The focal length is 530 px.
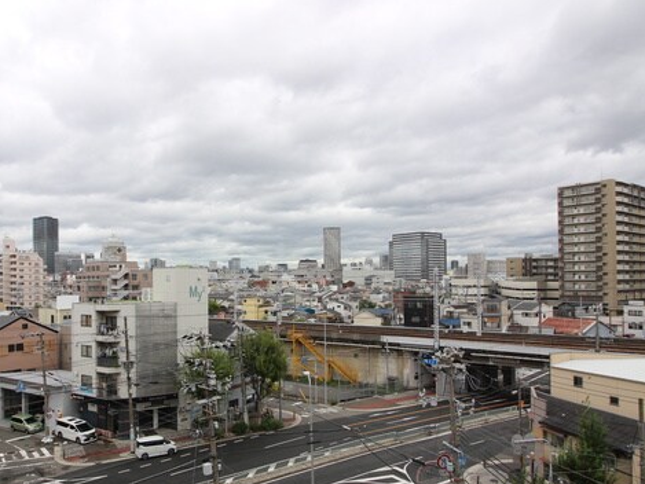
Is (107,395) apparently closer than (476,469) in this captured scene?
No

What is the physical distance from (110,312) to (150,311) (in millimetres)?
2919

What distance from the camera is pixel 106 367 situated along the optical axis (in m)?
32.7

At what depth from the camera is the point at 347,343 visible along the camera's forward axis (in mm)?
53341

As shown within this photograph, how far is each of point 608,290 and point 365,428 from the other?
56.6 m

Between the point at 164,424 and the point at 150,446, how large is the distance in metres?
6.38

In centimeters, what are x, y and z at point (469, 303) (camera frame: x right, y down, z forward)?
(2056, 905, 7773)

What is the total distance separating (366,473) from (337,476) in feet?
5.05

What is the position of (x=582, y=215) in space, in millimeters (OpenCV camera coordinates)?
(36025, -3278, 80045)

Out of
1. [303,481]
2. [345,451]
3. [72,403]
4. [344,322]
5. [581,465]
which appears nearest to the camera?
[581,465]

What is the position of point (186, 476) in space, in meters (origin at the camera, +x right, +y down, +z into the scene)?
(-6.75, 11.70, 24.75)

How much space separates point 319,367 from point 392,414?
48.8ft

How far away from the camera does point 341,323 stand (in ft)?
215

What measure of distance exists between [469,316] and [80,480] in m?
53.7

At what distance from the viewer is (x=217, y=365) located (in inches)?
1234

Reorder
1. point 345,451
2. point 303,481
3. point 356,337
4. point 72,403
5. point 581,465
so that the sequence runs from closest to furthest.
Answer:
1. point 581,465
2. point 303,481
3. point 345,451
4. point 72,403
5. point 356,337

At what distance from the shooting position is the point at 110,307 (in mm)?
33662

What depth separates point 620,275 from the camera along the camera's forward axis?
257 feet

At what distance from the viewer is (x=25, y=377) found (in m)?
35.7

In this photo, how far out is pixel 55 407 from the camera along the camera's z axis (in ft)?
111

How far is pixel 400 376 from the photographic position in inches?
1977

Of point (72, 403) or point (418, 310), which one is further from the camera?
point (418, 310)

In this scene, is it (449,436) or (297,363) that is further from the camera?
(297,363)
